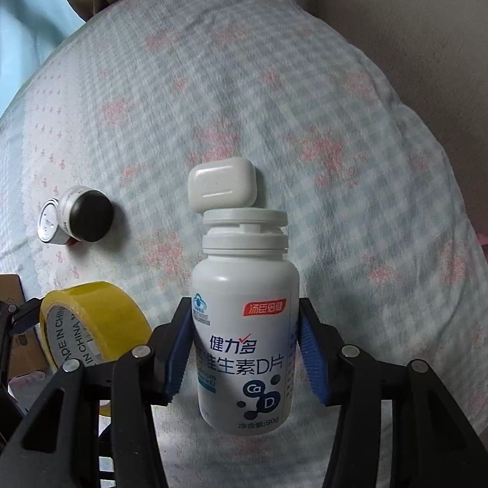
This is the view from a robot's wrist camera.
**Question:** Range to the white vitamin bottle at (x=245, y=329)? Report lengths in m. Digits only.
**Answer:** 0.081

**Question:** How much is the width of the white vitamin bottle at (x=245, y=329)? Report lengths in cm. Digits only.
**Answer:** 4.0

